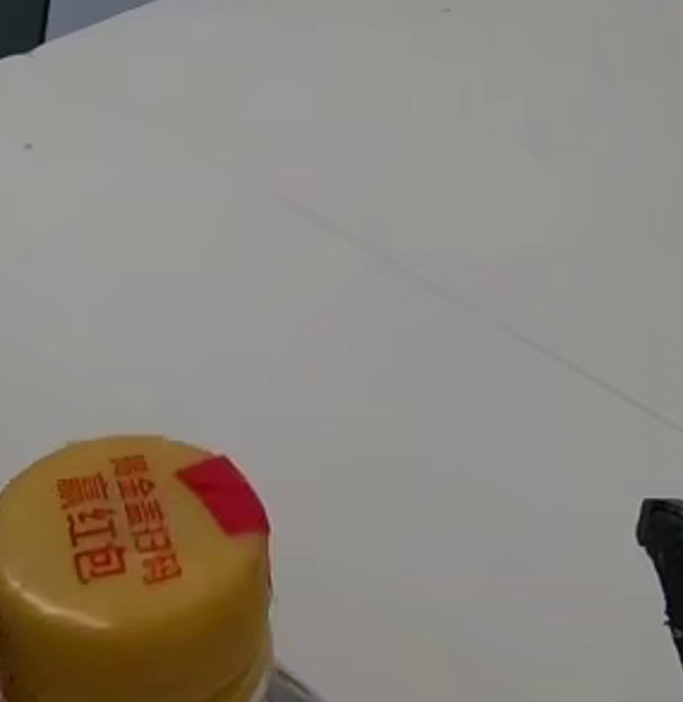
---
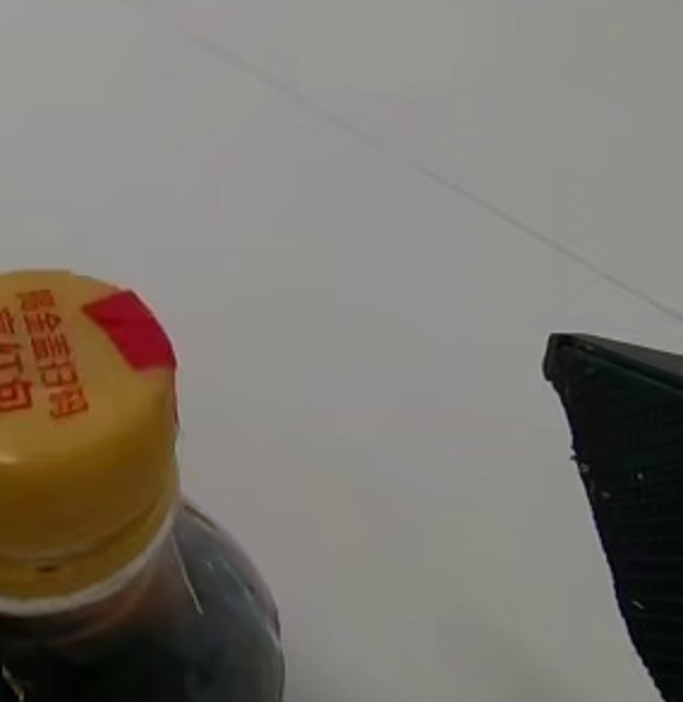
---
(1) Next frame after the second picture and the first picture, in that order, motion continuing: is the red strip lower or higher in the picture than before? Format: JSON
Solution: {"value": "lower"}
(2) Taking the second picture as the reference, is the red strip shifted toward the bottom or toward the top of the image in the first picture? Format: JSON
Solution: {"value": "toward the bottom"}
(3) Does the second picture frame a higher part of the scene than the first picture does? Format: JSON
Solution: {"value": "no"}
